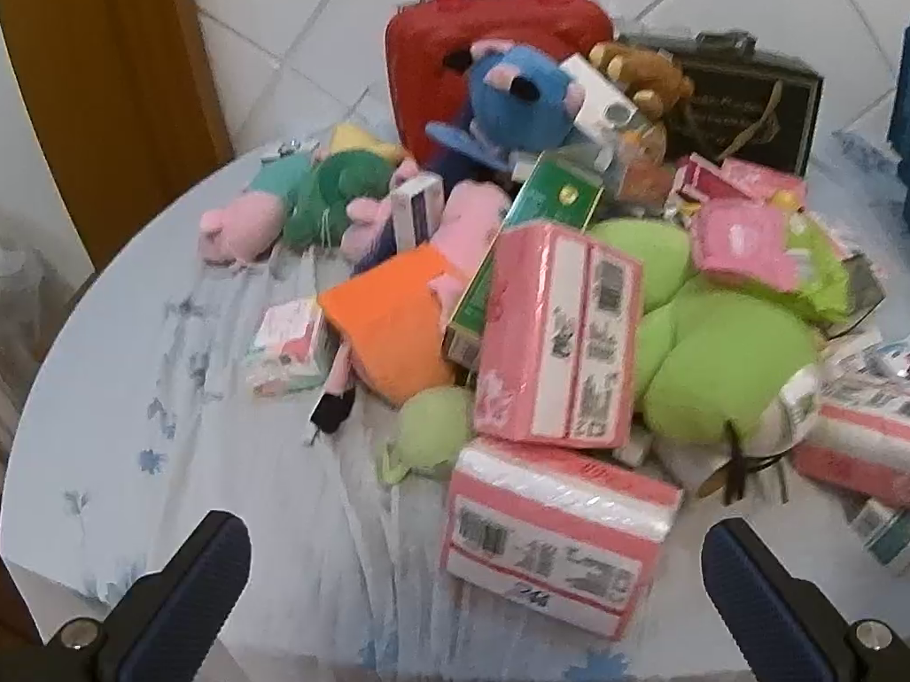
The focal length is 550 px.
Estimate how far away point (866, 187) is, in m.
0.634
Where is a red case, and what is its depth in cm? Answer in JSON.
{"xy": [563, 24], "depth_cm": 53.8}
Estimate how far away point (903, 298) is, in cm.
44.7
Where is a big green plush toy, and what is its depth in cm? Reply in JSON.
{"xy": [716, 352], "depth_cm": 27.9}
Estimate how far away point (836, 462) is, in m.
0.301
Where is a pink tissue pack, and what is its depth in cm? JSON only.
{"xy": [563, 308], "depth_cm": 27.9}
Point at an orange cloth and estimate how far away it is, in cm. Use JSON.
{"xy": [385, 308], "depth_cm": 37.7}
